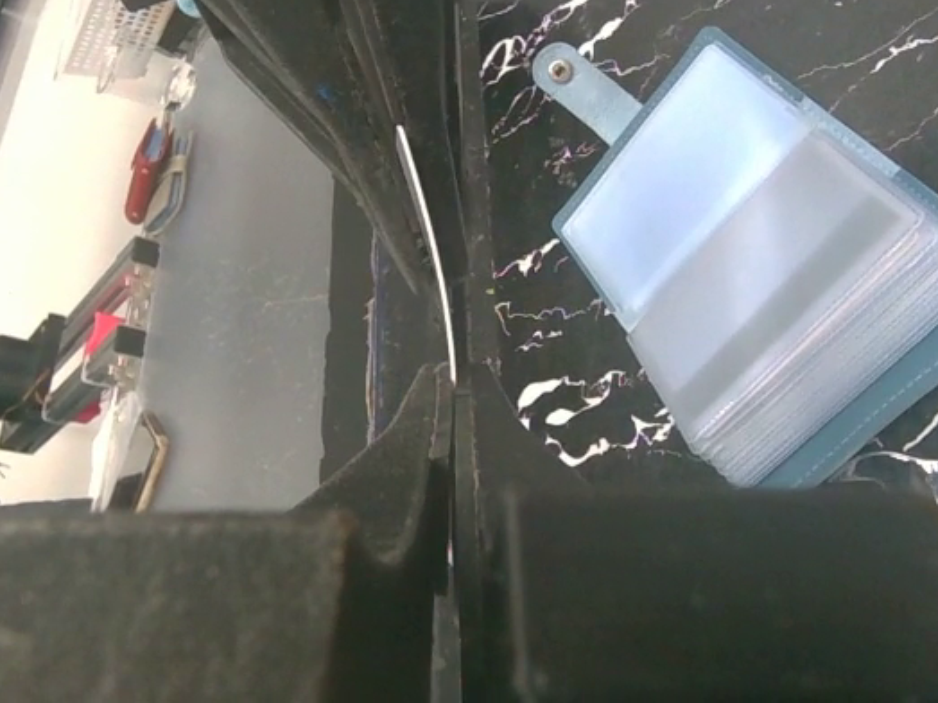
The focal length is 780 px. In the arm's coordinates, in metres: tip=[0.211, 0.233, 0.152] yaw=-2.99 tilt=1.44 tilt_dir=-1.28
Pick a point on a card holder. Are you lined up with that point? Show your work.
Card holder: pixel (800, 282)
Where the gripper would land if lowered straight down: (808, 492)
Offset right in the picture ≈ 0.022 m
Offset up in the picture ≈ 0.054 m
Picture right, in the arm's axes = (cos(yaw), sin(yaw)) = (cos(-2.99), sin(-2.99)) = (-0.989, -0.151)
Picture up, in the arm's axes = (-sin(yaw), cos(yaw)) = (0.151, -0.989)
Move = offset right × picture right + offset up × picture up = 0.022 × (-0.989, -0.151) + 0.054 × (0.151, -0.989) = (-0.014, -0.057) m
New position = tip + move = (0.211, 0.233) + (-0.014, -0.057) = (0.197, 0.176) m
Distance to move = √((-0.014)² + (-0.057)²) = 0.059 m
Lined up (within 0.02 m)? 0.059 ≥ 0.02, so no
